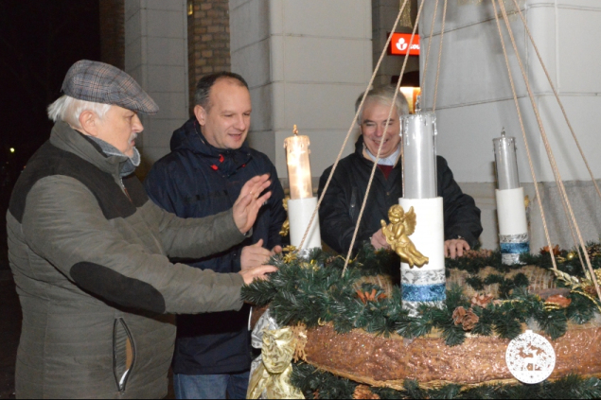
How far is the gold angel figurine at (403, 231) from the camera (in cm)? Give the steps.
Opposite edges: (394, 204), (412, 267)
True span: about 17.0 cm
Span in the image = sqrt((412 - 394)^2 + (267 - 204)^2) = 66 px
Focal length: about 650 px
Distance = focal length * true span / span in the image = 650 * 17.0 / 66 = 167.4 cm
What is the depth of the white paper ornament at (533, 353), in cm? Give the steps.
Opposite edges: (530, 330), (530, 384)
True span: about 13.2 cm
Span in the image = 384 - 330 = 54 px
Distance = focal length * true span / span in the image = 650 * 13.2 / 54 = 158.9 cm
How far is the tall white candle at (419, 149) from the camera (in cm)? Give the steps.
Opposite edges: (418, 111), (419, 198)
True span: about 23.4 cm
Span in the image = sqrt((419 - 418)^2 + (198 - 111)^2) = 87 px
Distance = focal length * true span / span in the image = 650 * 23.4 / 87 = 174.8 cm
